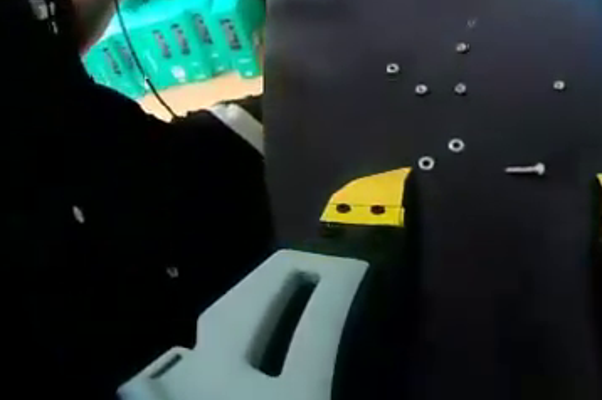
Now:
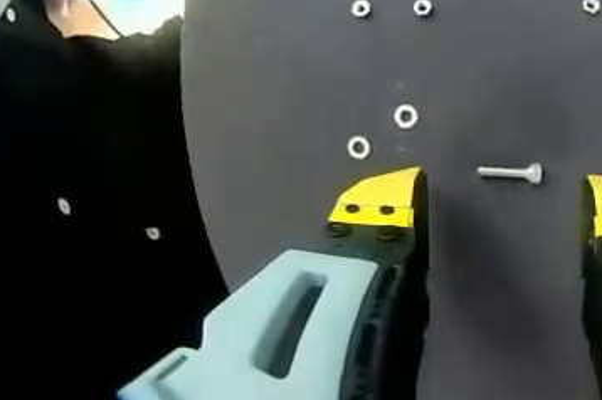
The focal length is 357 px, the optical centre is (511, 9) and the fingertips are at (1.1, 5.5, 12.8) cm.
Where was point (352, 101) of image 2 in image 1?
[417, 139]
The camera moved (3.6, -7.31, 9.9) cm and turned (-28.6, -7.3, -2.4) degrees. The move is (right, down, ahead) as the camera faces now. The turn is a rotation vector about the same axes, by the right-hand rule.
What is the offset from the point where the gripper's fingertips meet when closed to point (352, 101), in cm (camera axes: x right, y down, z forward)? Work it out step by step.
In image 1: (417, 139)
Lens distortion: noticeable, but triangulation still works here
Without the rotation = (417, 139) rotated by (28.6, 7.3, 2.4) degrees = (467, -49)
Parallax in y = -49 - 101 = -150 px
Pixels from centre = -49 - 9 = -58 px
Depth = (focal length · move down - pixels from centre · move ahead) / parallax = (357 · (-7.31) - (-58) · 9.9) / (-150) = (-2609.67 - (-574.2)) / (-150) = -2035.47 / (-150) = 13.6 cm
Right of the camera ≈ -6.7 cm
Down from the camera ≈ 3.9 cm
Offset = (right, down, depth) - fingertips = (-6.7, 3.9, 13.6) - (1.1, 5.5, 12.8) = (-7.8, -1.6, 0.8) cm
Between the fingers? no
